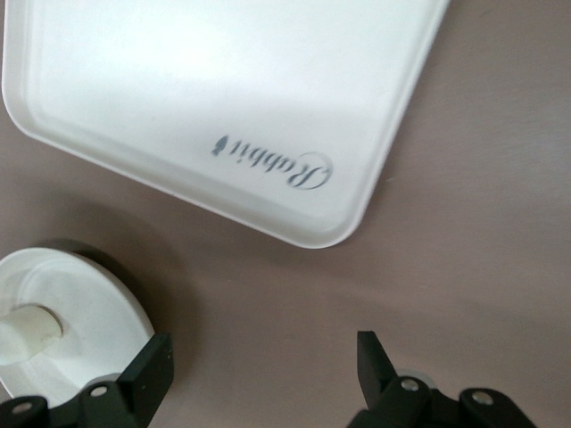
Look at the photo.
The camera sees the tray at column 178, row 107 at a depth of 256 mm.
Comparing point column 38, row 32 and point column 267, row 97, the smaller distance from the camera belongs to point column 267, row 97.
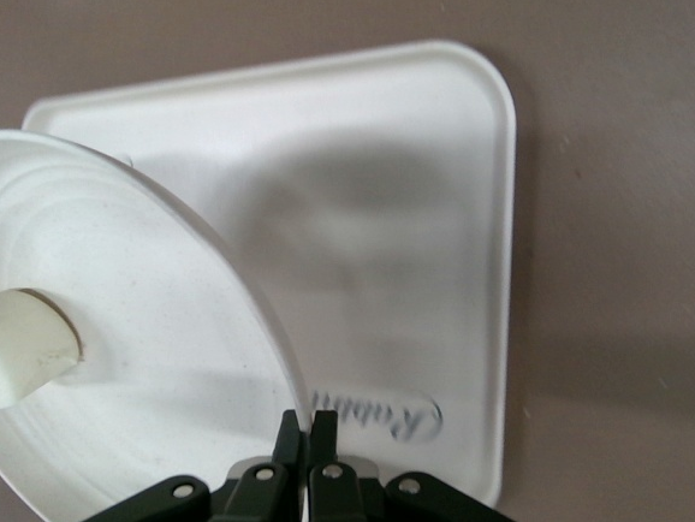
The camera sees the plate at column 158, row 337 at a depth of 188 mm.
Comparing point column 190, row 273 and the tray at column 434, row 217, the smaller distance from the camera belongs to point column 190, row 273.
